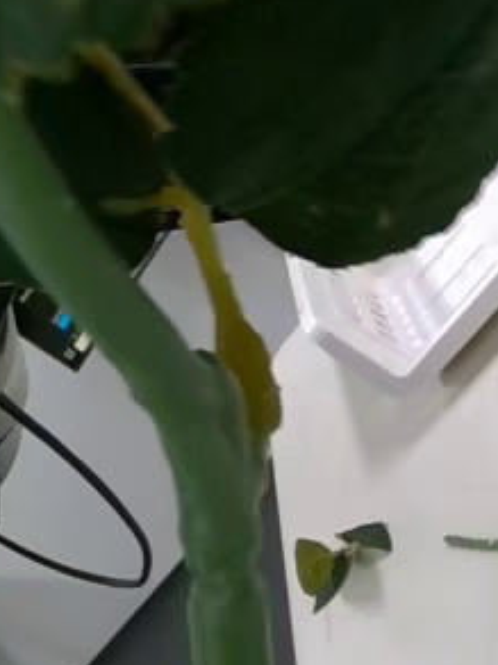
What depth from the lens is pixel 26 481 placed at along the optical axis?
9.137 feet

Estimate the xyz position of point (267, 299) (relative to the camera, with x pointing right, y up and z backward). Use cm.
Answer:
(5.2, 9.1, -256.1)

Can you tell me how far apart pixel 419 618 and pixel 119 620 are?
2.693 meters

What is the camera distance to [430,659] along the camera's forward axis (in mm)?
550

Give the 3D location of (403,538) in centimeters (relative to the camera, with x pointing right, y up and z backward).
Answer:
(11.4, -15.2, -65.1)

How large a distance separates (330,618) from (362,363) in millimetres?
200

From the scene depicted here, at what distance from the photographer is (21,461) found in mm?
2749

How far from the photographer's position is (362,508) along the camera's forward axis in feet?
2.391

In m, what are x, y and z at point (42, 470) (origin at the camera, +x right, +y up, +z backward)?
(-0.646, -0.432, -2.775)

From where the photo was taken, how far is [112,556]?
9.678 ft

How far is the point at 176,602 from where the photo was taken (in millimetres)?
2874

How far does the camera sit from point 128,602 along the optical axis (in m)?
3.055

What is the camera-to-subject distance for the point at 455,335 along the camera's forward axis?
0.691m

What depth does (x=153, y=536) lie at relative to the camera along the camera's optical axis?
2.928 metres
